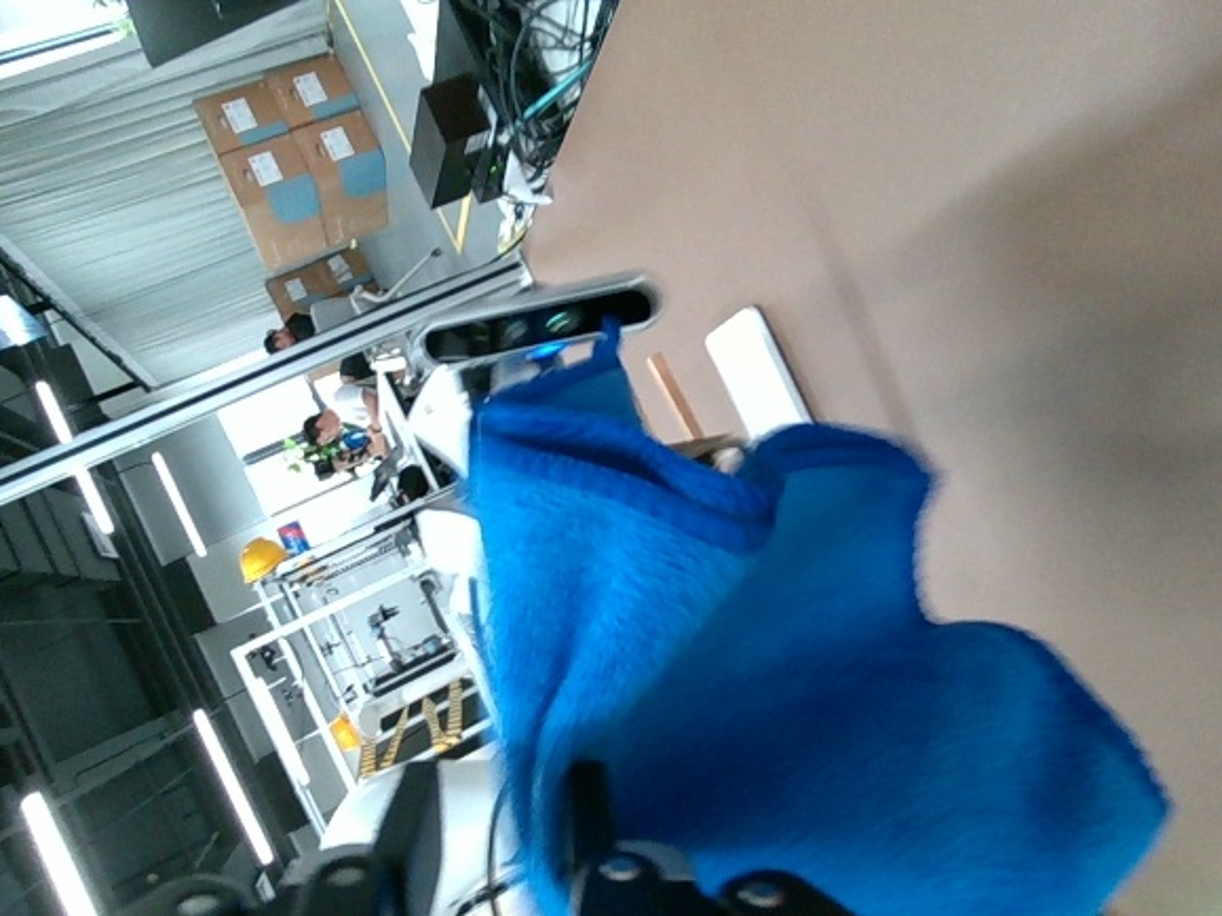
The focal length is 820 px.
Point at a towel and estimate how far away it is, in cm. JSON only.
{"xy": [714, 634], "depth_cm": 17.3}
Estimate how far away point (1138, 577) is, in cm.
51.6
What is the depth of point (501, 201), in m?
1.29
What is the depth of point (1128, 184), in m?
0.42
